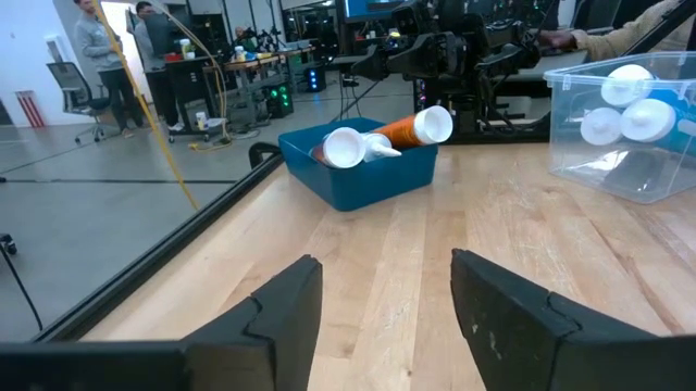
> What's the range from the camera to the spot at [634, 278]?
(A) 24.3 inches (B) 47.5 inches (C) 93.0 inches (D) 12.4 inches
(D) 12.4 inches
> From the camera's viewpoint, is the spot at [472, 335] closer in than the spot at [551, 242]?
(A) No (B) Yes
(B) Yes
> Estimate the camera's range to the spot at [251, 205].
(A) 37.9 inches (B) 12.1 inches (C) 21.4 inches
(C) 21.4 inches
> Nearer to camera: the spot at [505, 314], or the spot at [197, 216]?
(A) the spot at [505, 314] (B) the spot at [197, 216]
(A) the spot at [505, 314]
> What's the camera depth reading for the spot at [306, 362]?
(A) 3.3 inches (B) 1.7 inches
(A) 3.3 inches
